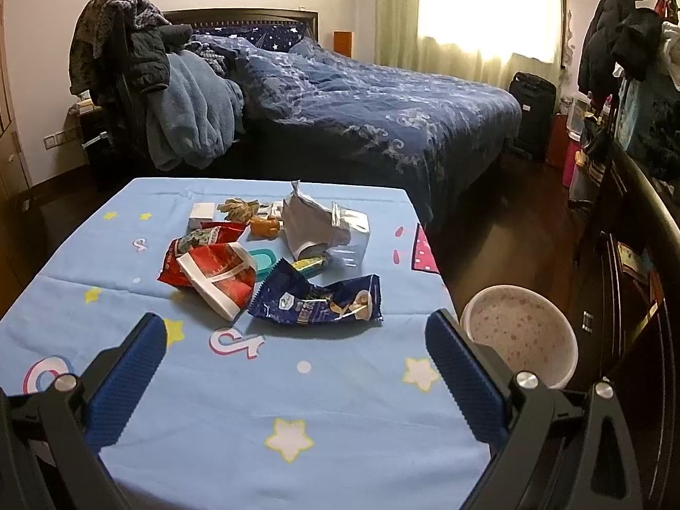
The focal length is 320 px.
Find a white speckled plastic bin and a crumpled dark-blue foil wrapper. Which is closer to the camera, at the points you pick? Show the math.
White speckled plastic bin: pixel (523, 338), depth ≈ 46.1 cm
Crumpled dark-blue foil wrapper: pixel (316, 301), depth ≈ 33.7 cm
Depths: 33.7 < 46.1
Closer to the camera: crumpled dark-blue foil wrapper
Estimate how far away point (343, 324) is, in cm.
31.7
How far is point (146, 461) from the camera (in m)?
0.181
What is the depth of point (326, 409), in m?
0.236
